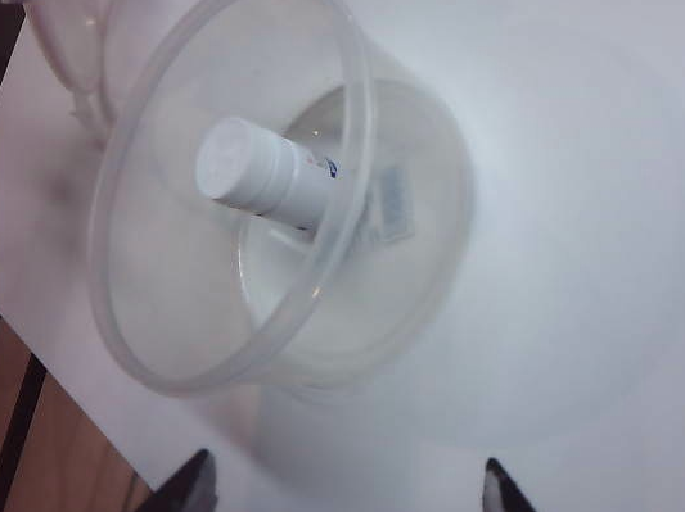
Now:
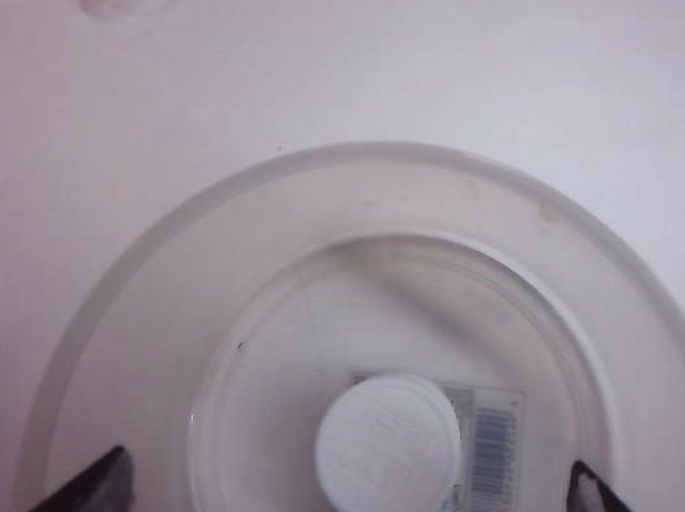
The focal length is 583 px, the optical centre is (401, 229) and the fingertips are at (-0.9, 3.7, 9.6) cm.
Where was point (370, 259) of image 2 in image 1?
[311, 120]
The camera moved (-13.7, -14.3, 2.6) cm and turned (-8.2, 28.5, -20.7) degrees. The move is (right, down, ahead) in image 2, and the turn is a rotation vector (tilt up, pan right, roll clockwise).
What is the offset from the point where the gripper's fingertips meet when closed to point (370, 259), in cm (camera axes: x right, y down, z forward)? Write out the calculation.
In image 1: (311, 120)
Lens distortion: small
Without the rotation = (311, 120) rotated by (8.2, -28.5, 20.7) degrees = (33, -98)
Parallax in y = -98 - 259 = -357 px
Pixels from centre = -98 - 229 = -327 px
Depth = (focal length * move down - pixels from centre * move ahead) / parallax = (583 * (-14.3) - (-327) * 2.6) / (-357) = (-8336.9 - (-850.2)) / (-357) = -7486.7 / (-357) = 21.0 cm
Right of the camera = (x - centre x) * depth / focal length = (370 - 401) * 21.0 / 583 = -1.1 cm
Down from the camera = (y - centre y) * depth / focal length = (259 - 229) * 21.0 / 583 = 1.1 cm
Offset = (right, down, depth) - fingertips = (-1.1, 1.1, 21.0) - (-0.9, 3.7, 9.6) = (-0.2, -2.6, 11.4) cm
Between the fingers? no
